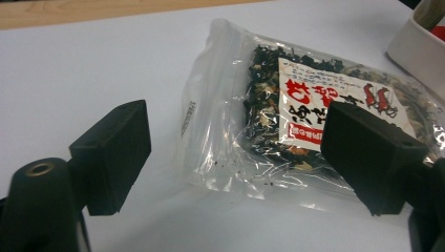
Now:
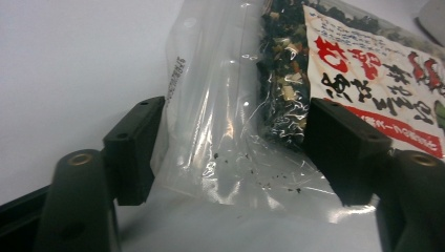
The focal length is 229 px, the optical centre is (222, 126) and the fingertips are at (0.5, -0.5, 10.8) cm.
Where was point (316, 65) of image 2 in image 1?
[285, 100]
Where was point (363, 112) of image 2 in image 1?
[319, 131]
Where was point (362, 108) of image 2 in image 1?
[319, 128]
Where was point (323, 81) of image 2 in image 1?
[290, 111]
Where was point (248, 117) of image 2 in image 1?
[235, 137]
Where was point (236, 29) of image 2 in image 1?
[229, 80]
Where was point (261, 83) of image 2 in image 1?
[246, 115]
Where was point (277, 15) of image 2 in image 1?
[259, 66]
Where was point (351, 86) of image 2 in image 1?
[311, 113]
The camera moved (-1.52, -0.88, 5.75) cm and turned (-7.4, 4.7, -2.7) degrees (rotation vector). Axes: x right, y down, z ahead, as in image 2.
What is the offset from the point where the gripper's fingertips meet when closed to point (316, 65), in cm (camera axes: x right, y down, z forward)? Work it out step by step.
Same point in image 1: (285, 100)
Lens distortion: small
Without the rotation = (285, 100) rotated by (7.4, -4.7, 2.7) degrees = (268, 73)
Shift in x = 268 - 316 = -48 px
Pixels from centre = 268 - 222 = 46 px
Depth = (focal length * move right - pixels from centre * move ahead) / shift = (229 * (-1.52) - 46 * 5.75) / (-48) = (-348.08 - 264.5) / (-48) = -612.58 / (-48) = 12.8 cm
Right of the camera = (x - centre x) * depth / focal length = (316 - 222) * 12.8 / 229 = 5.3 cm
Down from the camera = (y - centre y) * depth / focal length = (65 - 126) * 12.8 / 229 = -3.4 cm
Offset = (right, down, depth) - fingertips = (5.3, -3.4, 12.8) - (0.5, -0.5, 10.8) = (4.8, -2.9, 2.0) cm
Is that point where the fingertips would close? no
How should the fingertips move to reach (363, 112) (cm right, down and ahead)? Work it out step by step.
Same point in image 1: (319, 131)
Lens distortion: small
Without the rotation = (319, 131) rotated by (7.4, -4.7, 2.7) degrees = (298, 106)
Shift in x = 298 - 363 = -65 px
Pixels from centre = 298 - 222 = 76 px
Depth = (focal length * move right - pixels from centre * move ahead) / shift = (229 * (-1.52) - 76 * 5.75) / (-65) = (-348.08 - 437) / (-65) = -785.08 / (-65) = 12.1 cm
Right of the camera = (x - centre x) * depth / focal length = (363 - 222) * 12.1 / 229 = 7.5 cm
Down from the camera = (y - centre y) * depth / focal length = (112 - 126) * 12.1 / 229 = -0.7 cm
Offset = (right, down, depth) - fingertips = (7.5, -0.7, 12.1) - (0.5, -0.5, 10.8) = (7.0, -0.2, 1.3) cm
Is that point where the fingertips would close? no
